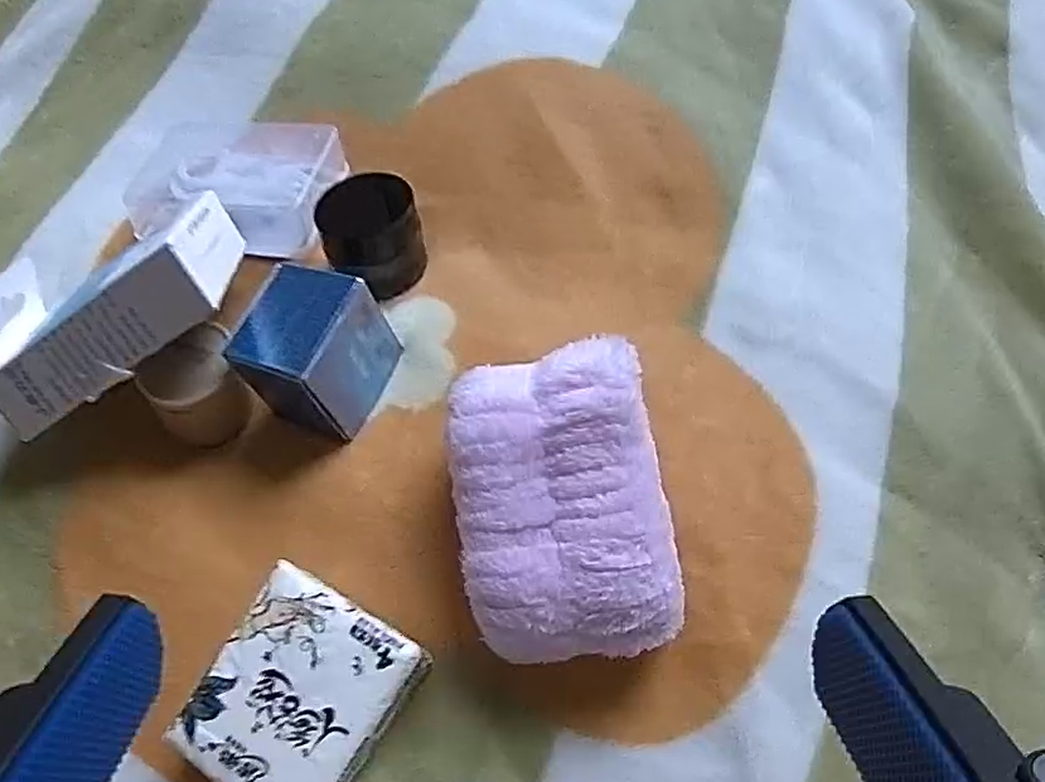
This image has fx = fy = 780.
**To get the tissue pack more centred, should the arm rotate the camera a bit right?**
no

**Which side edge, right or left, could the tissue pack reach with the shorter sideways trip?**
left

